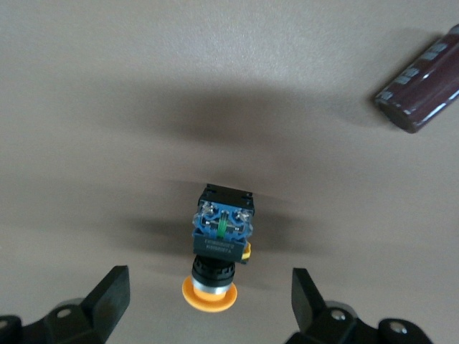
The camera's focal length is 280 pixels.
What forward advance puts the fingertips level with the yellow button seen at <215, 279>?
About 1.4 cm
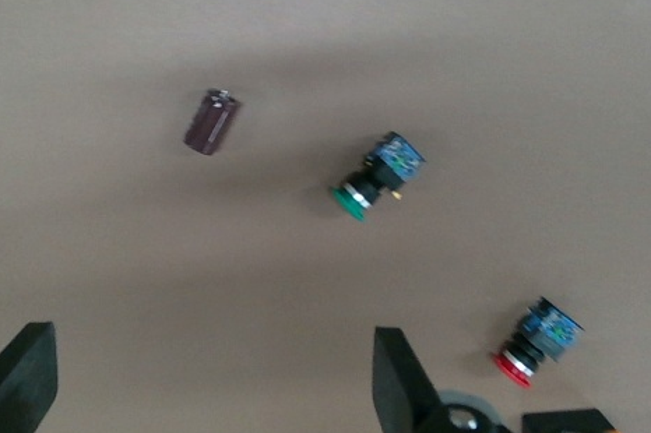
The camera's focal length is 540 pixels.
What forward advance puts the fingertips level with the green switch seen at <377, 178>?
About 30.0 cm
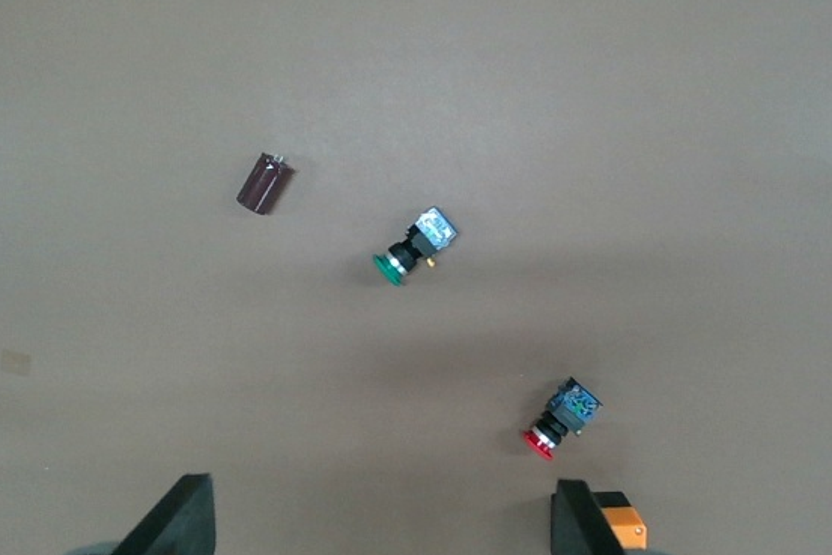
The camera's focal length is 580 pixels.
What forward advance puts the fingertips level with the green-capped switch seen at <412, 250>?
About 38.6 cm
